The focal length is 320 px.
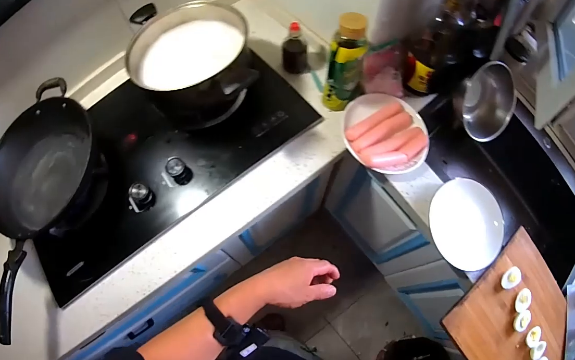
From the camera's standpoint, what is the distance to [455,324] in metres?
0.529

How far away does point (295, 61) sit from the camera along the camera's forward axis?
2.368ft

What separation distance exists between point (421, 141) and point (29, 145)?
36.44 inches

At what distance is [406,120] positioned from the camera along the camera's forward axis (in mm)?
694

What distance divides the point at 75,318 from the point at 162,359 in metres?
0.397

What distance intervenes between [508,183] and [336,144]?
2.172 feet

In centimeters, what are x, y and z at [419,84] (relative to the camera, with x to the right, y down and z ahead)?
(32.2, -22.8, 70.0)

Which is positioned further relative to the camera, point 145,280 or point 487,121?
point 487,121

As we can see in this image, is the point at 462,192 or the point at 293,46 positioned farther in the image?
the point at 293,46

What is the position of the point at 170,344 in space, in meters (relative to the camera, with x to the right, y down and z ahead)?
(-0.140, 0.201, 0.333)

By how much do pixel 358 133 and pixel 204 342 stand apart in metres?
0.507

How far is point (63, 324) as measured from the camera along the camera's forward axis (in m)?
0.527

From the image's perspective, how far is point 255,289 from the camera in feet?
1.341

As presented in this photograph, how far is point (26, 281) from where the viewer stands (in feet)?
1.794

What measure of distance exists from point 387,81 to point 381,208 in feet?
1.151

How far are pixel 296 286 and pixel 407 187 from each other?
0.366 meters

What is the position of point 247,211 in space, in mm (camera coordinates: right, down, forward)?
(-81, 64, 640)

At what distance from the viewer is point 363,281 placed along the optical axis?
122.3cm

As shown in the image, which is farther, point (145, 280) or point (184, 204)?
point (184, 204)

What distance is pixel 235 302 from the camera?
1.286ft

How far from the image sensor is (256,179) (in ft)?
2.177
